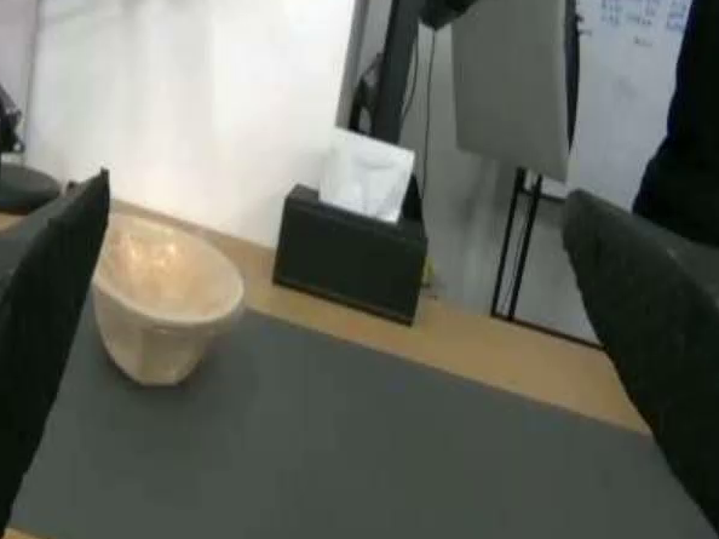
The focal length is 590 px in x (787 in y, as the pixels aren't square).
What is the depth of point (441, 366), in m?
0.681
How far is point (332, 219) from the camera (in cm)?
77.8
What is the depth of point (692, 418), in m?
0.091
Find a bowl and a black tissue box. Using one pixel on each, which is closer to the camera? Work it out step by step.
Bowl: pixel (166, 291), depth ≈ 58.6 cm
Black tissue box: pixel (348, 258), depth ≈ 78.0 cm
Compare the depths: 58.6 < 78.0
Answer: bowl
